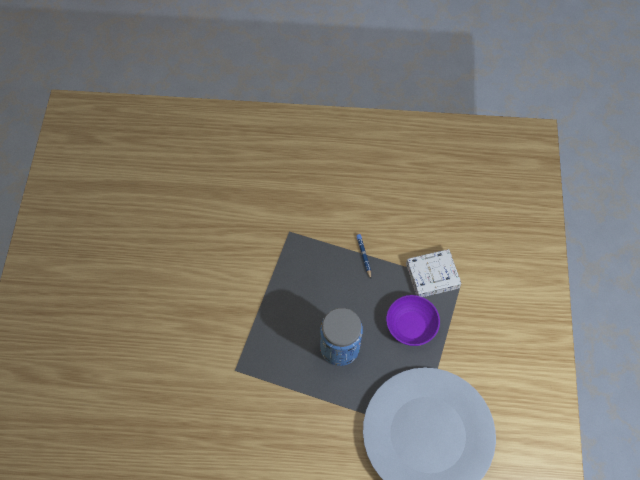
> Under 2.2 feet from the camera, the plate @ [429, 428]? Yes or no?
No.
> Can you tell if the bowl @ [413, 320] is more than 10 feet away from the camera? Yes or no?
No.
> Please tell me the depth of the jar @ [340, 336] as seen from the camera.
Maybe 4.6 feet.
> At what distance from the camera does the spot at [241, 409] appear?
The spot at [241, 409] sits about 4.9 feet away.
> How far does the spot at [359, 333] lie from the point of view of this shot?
Roughly 4.7 feet.
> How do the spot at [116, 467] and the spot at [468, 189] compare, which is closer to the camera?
The nearer one is the spot at [116, 467].
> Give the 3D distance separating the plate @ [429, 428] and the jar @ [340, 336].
~0.8 feet
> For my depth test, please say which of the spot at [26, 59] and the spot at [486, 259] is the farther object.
The spot at [26, 59].
